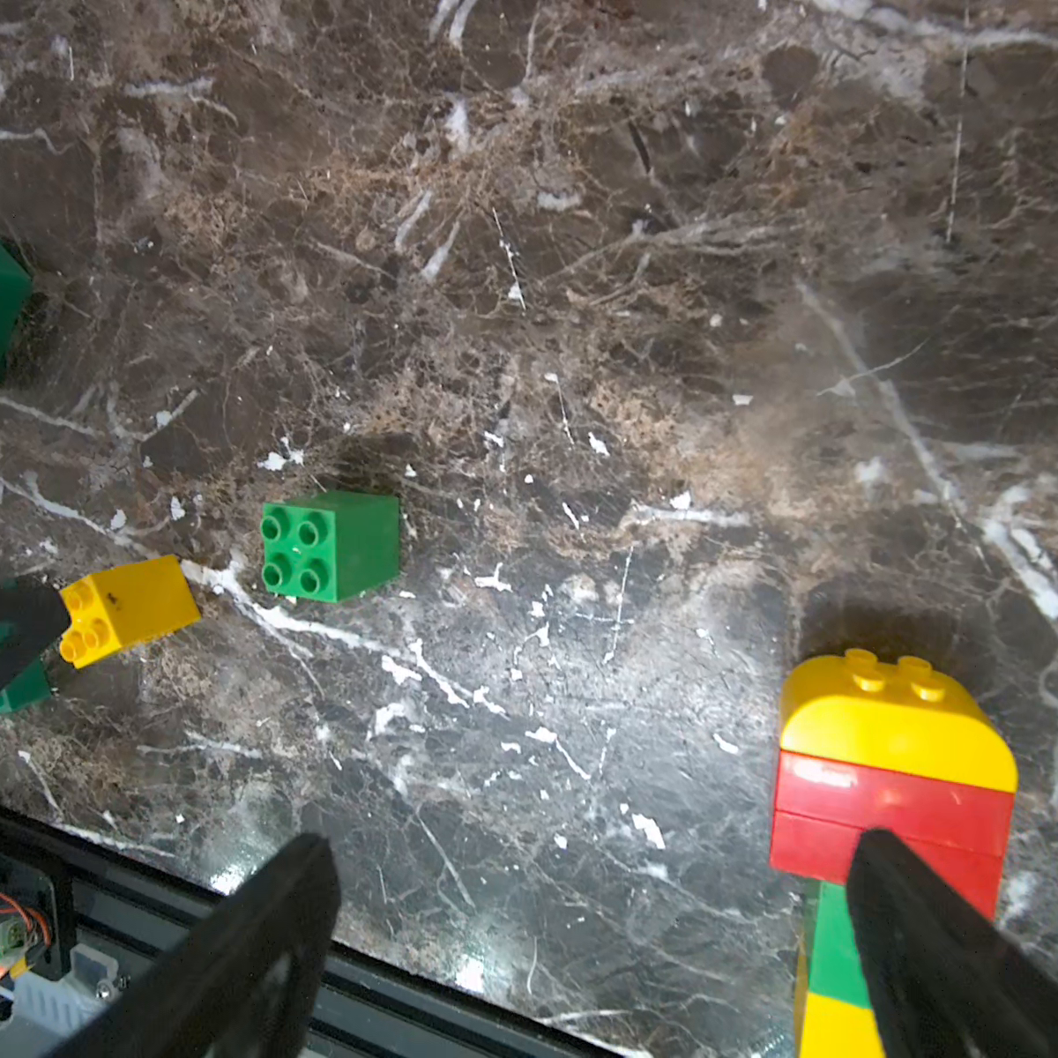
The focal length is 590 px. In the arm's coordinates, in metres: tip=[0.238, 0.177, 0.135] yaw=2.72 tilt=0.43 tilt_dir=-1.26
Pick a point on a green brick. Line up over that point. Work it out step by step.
Green brick: at (328, 538)
Where the gripper would land: (700, 623)
Offset right in the image ≈ -0.127 m
Offset up in the image ≈ 0.029 m
Image right, in the arm's axes = (cos(yaw), sin(yaw)) = (cos(2.72), sin(2.72)) = (-0.912, 0.409)
Image up, in the arm's axes = (-sin(yaw), cos(yaw)) = (-0.409, -0.912)
Move = offset right × image right + offset up × image up = -0.127 × (-0.912, 0.409) + 0.029 × (-0.409, -0.912) = (0.104, -0.078) m
Target = tip + move = (0.238, 0.177) + (0.104, -0.078) = (0.342, 0.099) m
Length of the move = √(0.104² + (-0.078)²) = 0.130 m
Lined up before the move (within 0.02 m)? 0.130 ≥ 0.02, so no
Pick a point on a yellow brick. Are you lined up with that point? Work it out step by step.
Yellow brick: at (129, 604)
Where the gripper would land: (700, 623)
Offset right in the image ≈ -0.242 m
Offset up in the image ≈ -0.007 m, ignoring height (the point only appears above the landing spot because of the viewpoint)
Image right, in the arm's axes = (cos(yaw), sin(yaw)) = (cos(2.72), sin(2.72)) = (-0.912, 0.409)
Image up, in the arm's axes = (-sin(yaw), cos(yaw)) = (-0.409, -0.912)
Move = offset right × image right + offset up × image up = -0.242 × (-0.912, 0.409) + (-0.007) × (-0.409, -0.912) = (0.224, -0.093) m
Target = tip + move = (0.238, 0.177) + (0.224, -0.093) = (0.462, 0.084) m
Length of the move = √(0.224² + (-0.093)²) = 0.243 m
Lined up (within 0.02 m)? 0.243 ≥ 0.02, so no
